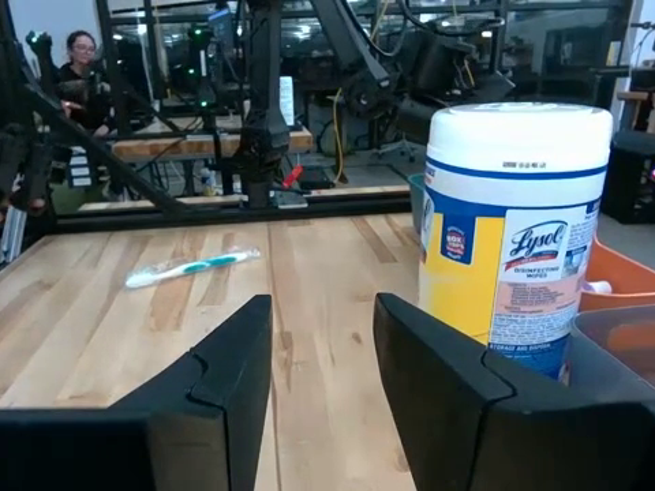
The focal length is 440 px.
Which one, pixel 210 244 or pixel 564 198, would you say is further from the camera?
pixel 210 244

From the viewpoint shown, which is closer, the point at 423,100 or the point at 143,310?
the point at 143,310

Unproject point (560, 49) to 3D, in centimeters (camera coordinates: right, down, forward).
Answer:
(213.7, -180.8, 425.8)

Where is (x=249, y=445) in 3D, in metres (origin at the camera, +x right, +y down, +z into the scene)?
(-0.014, 0.034, 0.075)

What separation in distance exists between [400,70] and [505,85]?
0.133 meters

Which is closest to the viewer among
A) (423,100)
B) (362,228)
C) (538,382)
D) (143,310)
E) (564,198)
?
(538,382)

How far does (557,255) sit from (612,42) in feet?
15.919

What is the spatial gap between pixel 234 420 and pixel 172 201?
0.732 metres

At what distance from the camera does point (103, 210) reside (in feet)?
2.506

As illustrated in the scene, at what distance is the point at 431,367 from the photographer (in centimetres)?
7.5

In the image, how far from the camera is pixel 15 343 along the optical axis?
0.413 meters

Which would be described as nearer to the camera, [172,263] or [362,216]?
[172,263]

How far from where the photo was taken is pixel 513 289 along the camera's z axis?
0.215m

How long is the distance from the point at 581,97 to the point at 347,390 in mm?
4736

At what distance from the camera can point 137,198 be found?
826mm

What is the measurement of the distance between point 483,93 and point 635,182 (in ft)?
9.560

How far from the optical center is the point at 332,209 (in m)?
0.771

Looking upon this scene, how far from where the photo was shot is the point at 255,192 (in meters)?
0.749

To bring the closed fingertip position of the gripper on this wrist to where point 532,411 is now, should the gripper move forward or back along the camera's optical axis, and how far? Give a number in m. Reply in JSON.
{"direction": "back", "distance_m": 0.053}

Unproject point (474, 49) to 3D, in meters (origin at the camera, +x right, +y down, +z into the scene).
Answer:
(0.178, -0.239, 0.557)

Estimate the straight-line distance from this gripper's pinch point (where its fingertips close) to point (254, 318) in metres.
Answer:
0.027

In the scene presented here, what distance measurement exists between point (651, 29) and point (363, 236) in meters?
4.277

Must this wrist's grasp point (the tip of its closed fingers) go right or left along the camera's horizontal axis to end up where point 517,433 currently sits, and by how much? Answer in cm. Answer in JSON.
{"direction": "right", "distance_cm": 2.1}

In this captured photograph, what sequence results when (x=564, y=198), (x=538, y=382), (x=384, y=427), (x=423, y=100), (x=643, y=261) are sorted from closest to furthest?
(x=538, y=382) → (x=564, y=198) → (x=384, y=427) → (x=423, y=100) → (x=643, y=261)

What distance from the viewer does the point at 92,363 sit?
384 millimetres

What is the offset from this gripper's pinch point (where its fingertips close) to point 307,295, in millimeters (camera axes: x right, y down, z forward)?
(-25, 38, 398)

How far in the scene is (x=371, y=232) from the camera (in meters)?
0.702
